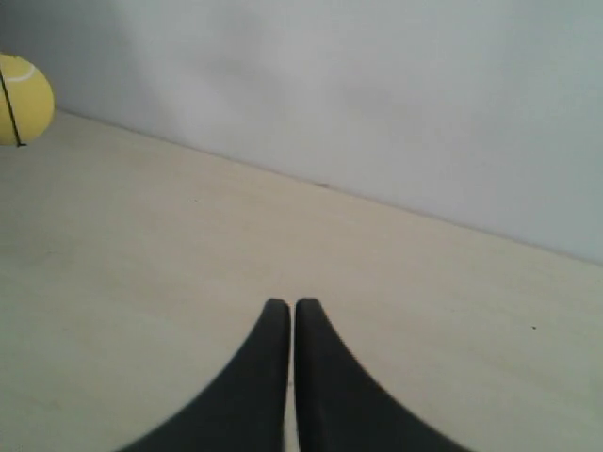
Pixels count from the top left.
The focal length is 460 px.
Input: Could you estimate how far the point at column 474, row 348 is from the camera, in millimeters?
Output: Somewhere near 458 millimeters.
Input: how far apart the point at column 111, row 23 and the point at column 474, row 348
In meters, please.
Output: Best guess: 0.675 meters.
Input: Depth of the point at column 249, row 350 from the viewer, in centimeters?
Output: Approximately 8.9 centimeters.
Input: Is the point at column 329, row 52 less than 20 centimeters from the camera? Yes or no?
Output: No
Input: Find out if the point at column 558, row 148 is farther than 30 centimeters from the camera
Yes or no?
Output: Yes
